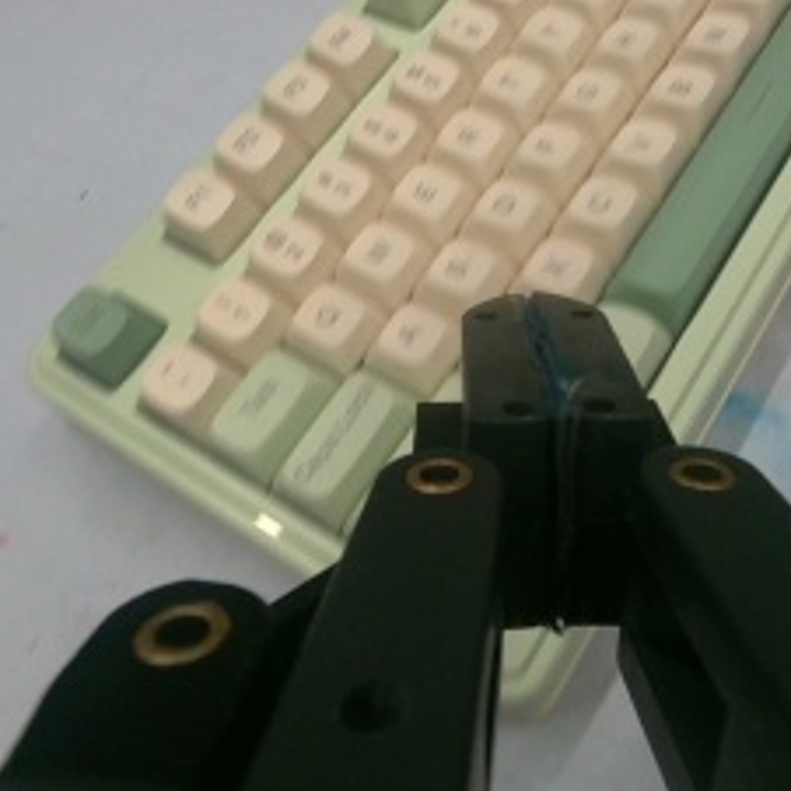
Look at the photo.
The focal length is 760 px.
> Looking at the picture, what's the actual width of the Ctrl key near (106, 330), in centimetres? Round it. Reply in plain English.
The Ctrl key near (106, 330) measures 2 centimetres across.
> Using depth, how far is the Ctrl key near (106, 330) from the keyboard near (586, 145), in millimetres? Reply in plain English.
The actual distance between the Ctrl key near (106, 330) and the keyboard near (586, 145) is close to 116 millimetres.
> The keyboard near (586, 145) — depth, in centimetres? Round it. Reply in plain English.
Relative to the camera, the keyboard near (586, 145) sits at a depth of 18 centimetres.
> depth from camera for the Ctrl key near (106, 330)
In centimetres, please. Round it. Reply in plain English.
The Ctrl key near (106, 330) has a depth from the camera of 17 centimetres.
